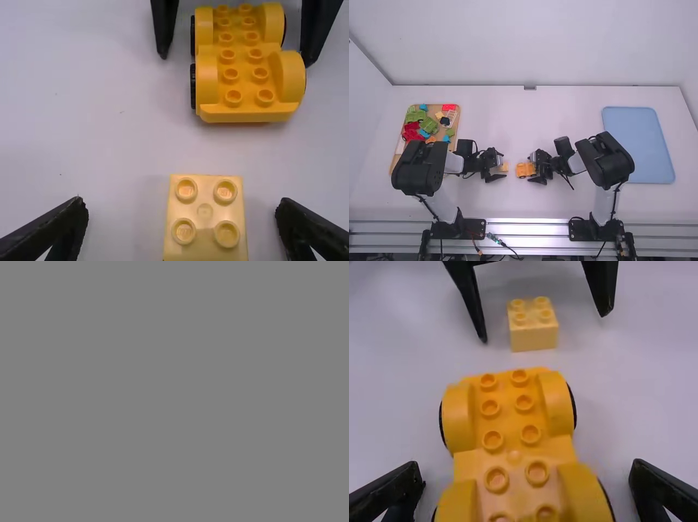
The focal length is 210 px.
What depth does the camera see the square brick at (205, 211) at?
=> It's 0.085 m away.
